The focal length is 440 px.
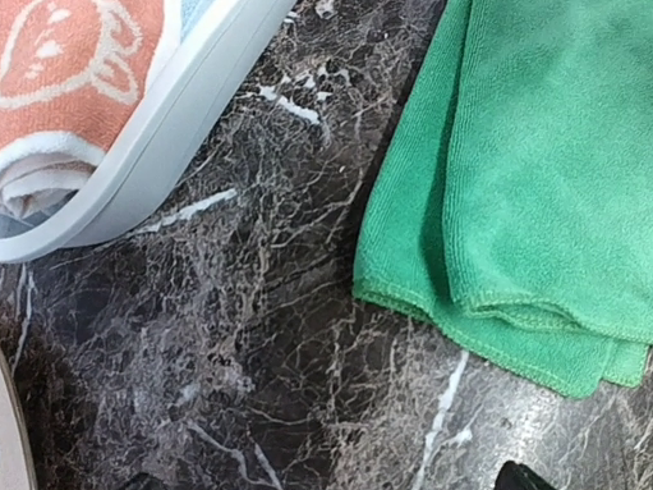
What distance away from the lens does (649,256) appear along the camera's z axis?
168mm

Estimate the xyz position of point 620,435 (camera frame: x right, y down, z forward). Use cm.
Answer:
(14.6, 9.2, 16.9)

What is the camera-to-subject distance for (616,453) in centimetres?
16.7

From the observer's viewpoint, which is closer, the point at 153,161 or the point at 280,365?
the point at 153,161

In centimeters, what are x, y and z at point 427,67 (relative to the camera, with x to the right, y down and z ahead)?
(5.1, -9.1, 20.7)

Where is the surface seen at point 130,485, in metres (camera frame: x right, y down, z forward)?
(-0.042, 0.051, 0.077)

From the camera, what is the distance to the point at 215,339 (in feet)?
0.646

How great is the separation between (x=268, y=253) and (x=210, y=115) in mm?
72

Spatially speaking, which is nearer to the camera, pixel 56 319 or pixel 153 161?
pixel 153 161

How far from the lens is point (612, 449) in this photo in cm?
16.8

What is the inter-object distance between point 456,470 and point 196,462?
122 millimetres

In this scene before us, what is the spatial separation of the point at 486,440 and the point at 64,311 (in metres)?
0.224

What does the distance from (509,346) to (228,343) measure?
0.417 feet

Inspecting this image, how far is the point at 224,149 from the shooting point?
0.217m

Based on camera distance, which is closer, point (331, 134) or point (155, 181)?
point (155, 181)

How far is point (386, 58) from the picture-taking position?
222 millimetres

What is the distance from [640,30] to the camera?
195 millimetres

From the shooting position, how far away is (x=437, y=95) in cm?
20.2

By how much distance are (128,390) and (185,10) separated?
7.06 inches

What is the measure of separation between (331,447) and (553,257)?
0.129 metres

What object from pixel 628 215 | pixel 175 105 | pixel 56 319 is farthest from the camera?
pixel 56 319

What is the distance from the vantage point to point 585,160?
0.185 meters

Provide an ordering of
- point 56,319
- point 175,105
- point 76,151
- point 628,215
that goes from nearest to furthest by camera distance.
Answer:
1. point 76,151
2. point 175,105
3. point 628,215
4. point 56,319
